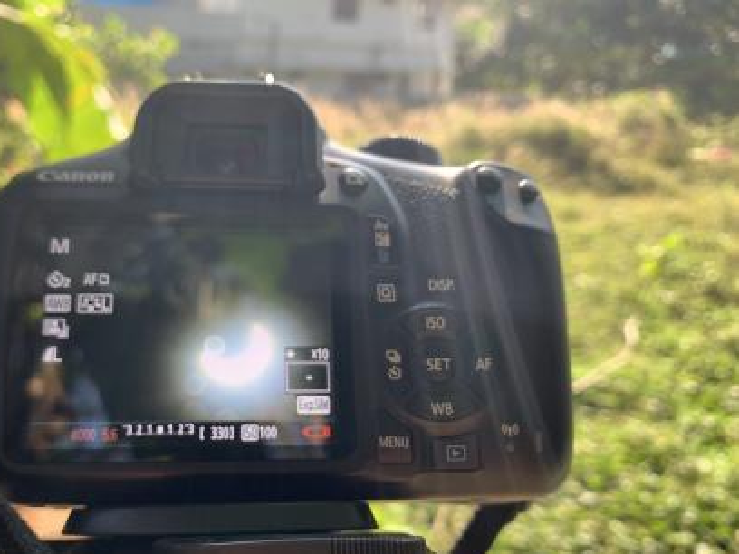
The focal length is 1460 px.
1. For the log: distance between the camera viewfinder eyepiece seen at (227, 140) and the camera lcd screen seen at (182, 339) (cm)? Number only.
4.9
2. Which is larger in absolute terms, the tripod mount plate or the camera viewfinder eyepiece?
tripod mount plate
3. To grasp the camera lcd screen, what opening width is needed (cm)? Number only.
7.2
4. distance camera the camera viewfinder eyepiece
Answer in cm. Number only.
33.2
